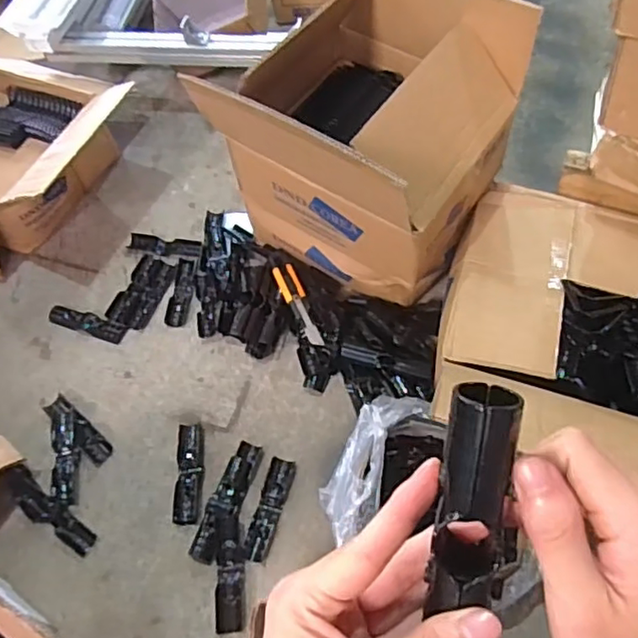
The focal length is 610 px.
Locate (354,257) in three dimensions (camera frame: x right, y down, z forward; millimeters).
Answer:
(51, -86, 857)

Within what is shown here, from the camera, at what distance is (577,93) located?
116.5 centimetres

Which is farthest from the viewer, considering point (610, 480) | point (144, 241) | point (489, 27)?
point (144, 241)

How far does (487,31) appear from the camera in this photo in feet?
2.48

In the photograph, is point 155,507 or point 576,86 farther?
point 576,86

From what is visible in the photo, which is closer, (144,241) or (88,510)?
(88,510)

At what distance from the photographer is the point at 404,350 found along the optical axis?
89.8 cm

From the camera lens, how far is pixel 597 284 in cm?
80.3

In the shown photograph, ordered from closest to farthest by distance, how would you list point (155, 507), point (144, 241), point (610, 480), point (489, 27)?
point (610, 480), point (489, 27), point (155, 507), point (144, 241)

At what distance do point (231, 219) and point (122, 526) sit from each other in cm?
52.1

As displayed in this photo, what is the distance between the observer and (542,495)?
255mm

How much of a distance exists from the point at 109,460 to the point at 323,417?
0.992 ft

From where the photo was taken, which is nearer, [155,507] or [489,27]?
[489,27]

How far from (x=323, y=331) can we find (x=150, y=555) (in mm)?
369

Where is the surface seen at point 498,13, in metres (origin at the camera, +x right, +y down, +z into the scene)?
(0.223, -0.379, 0.728)

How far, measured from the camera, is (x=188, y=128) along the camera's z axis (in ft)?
4.07

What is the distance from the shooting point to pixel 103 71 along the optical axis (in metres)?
1.33

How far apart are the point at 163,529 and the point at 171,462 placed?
89 millimetres

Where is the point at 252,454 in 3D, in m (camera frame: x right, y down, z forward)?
(-0.089, 0.183, 0.853)

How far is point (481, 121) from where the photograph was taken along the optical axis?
78.1 centimetres

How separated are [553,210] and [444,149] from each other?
0.721ft

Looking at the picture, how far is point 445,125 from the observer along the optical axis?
0.76m

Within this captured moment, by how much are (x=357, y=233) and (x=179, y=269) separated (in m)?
0.35
